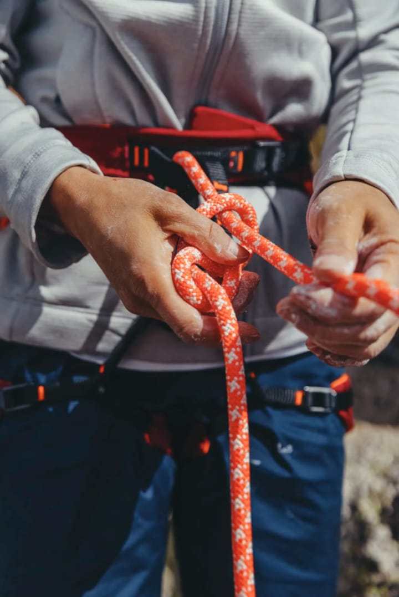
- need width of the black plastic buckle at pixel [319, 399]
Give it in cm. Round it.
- 3 cm
